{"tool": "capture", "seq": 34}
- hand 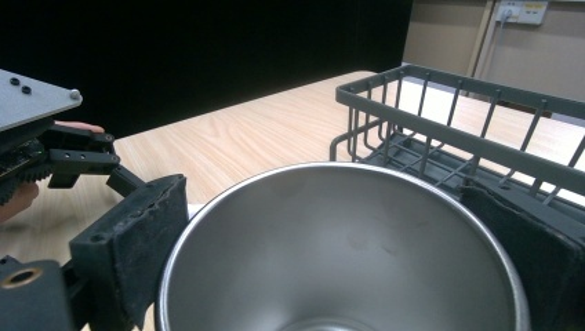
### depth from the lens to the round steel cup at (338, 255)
around 4.0 inches

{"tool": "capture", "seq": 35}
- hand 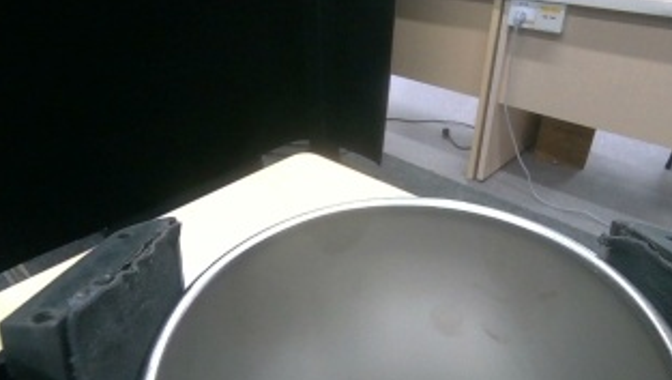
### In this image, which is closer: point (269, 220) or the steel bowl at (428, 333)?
the steel bowl at (428, 333)

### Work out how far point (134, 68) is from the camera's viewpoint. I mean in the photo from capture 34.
around 30.1 inches

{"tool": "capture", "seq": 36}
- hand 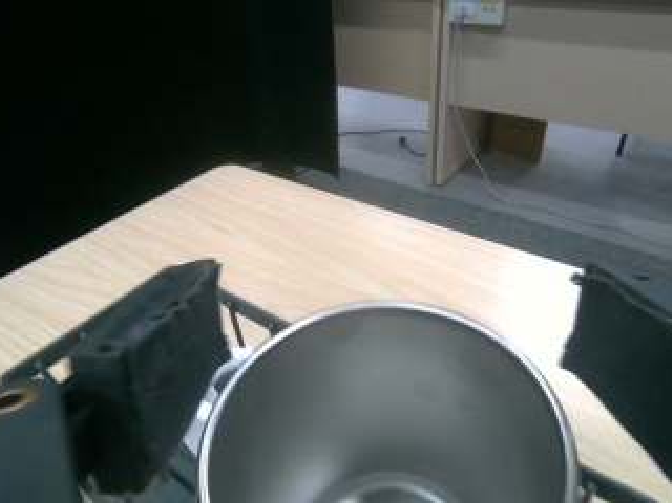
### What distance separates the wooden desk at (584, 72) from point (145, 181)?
around 49.1 inches

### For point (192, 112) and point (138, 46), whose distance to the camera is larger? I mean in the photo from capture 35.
point (192, 112)

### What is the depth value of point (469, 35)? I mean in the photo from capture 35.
around 63.3 inches

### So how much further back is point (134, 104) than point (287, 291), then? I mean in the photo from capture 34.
around 27.6 inches

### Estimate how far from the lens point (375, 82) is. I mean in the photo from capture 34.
around 9.4 inches

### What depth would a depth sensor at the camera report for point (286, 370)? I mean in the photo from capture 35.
around 3.5 inches

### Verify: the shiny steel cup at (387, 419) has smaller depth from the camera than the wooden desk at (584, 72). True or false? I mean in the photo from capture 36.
true

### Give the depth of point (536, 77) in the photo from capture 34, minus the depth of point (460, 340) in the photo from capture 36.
45.5 inches

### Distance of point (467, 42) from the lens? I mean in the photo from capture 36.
around 55.7 inches

